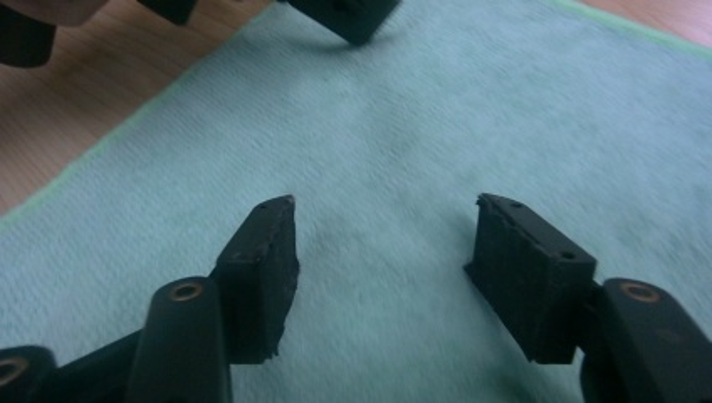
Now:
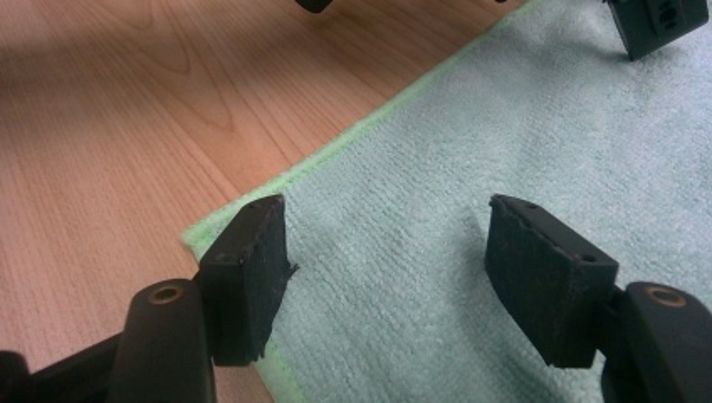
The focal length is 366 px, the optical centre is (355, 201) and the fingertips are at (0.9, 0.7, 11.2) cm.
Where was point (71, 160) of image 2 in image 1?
out of view
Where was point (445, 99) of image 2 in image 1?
[156, 126]
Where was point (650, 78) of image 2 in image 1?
[371, 60]
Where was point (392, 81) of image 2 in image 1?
[112, 120]
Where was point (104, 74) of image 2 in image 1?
out of view
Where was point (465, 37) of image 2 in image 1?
[194, 56]
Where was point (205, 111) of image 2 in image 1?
out of view
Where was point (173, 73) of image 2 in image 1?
out of view
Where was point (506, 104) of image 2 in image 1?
[218, 117]
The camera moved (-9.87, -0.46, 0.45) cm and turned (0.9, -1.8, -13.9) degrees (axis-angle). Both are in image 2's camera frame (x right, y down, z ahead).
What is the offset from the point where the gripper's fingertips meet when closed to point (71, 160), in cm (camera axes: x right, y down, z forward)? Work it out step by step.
In image 1: out of view, so can't triangulate
Depth by eye ≈ 13.0 cm
Right of the camera = (x − centre x) × depth ÷ focal length = (71 − 355) × 13.0 ÷ 366 = -10.1 cm
Down from the camera = (y − centre y) × depth ÷ focal length = (160 − 201) × 13.0 ÷ 366 = -1.5 cm
Offset = (right, down, depth) − fingertips = (-10.1, -1.5, 13.0) − (0.9, 0.7, 11.2) = (-11.0, -2.2, 1.8) cm
If I closed now, would that point be between the fingertips? no
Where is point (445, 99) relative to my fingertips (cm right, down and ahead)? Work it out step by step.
In image 1: (156, 126)
Lens distortion: small
With the camera's turn undone = (156, 126) rotated by (-0.9, 1.8, 13.9) degrees = (194, 90)
Shift in x = 194 − 445 = -251 px
Pixels from centre = 194 − 355 = -161 px
Depth = (focal length × move right − pixels from centre × move ahead) ÷ shift = (366 × (-9.87) − (-161) × 0.45) ÷ (-251) = (-3612.42 − (-72.45)) ÷ (-251) = -3539.97 ÷ (-251) = 14.1 cm
Right of the camera = (x − centre x) × depth ÷ focal length = (445 − 355) × 14.1 ÷ 366 = 3.5 cm
Down from the camera = (y − centre y) × depth ÷ focal length = (99 − 201) × 14.1 ÷ 366 = -3.9 cm
Offset = (right, down, depth) − fingertips = (3.5, -3.9, 14.1) − (0.9, 0.7, 11.2) = (2.6, -4.6, 2.9) cm
If I closed now, would that point be between the fingertips? no
